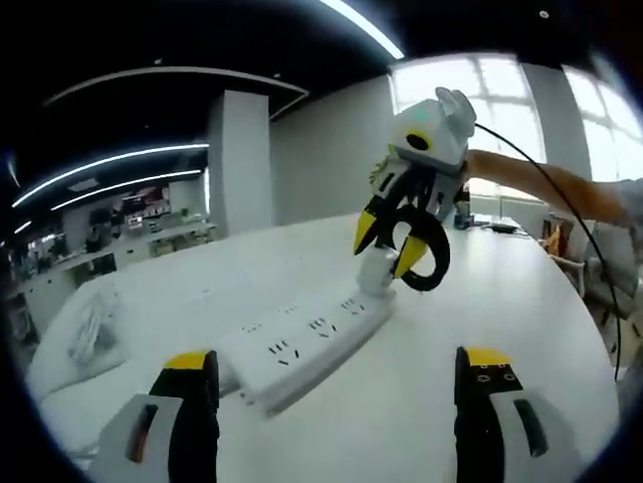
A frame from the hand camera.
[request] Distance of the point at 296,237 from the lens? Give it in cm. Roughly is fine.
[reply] 75
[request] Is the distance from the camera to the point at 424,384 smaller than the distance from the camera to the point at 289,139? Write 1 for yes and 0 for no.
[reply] 1
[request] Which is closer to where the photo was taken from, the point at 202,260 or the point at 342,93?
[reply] point at 202,260
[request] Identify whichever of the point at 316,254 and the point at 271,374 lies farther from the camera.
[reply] point at 316,254
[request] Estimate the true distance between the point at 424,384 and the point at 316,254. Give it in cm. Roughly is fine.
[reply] 43
